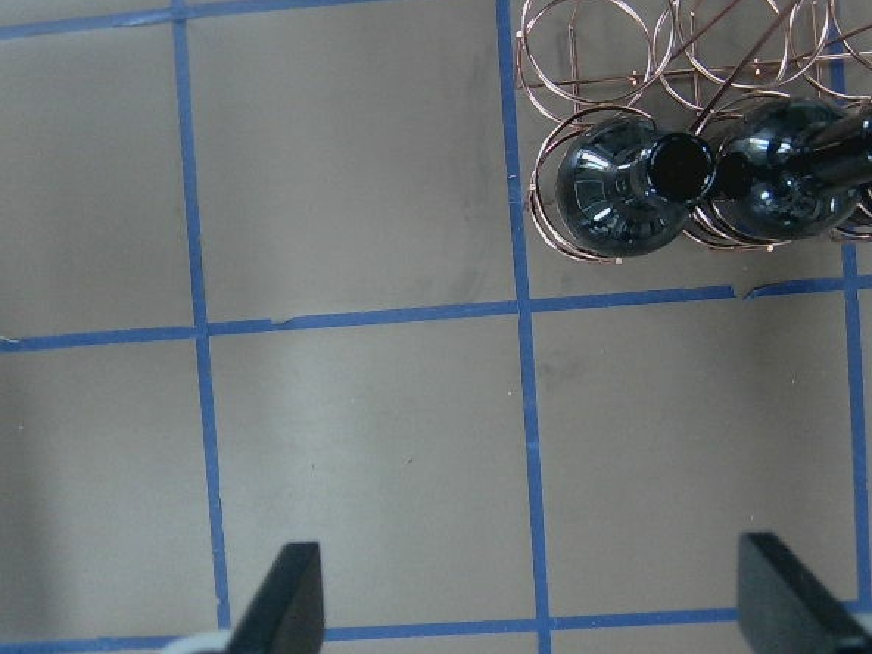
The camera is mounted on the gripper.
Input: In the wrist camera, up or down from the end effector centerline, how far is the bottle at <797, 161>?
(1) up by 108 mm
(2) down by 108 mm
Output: (1) up by 108 mm
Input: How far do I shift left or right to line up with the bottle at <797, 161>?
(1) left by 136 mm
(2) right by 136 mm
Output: (2) right by 136 mm
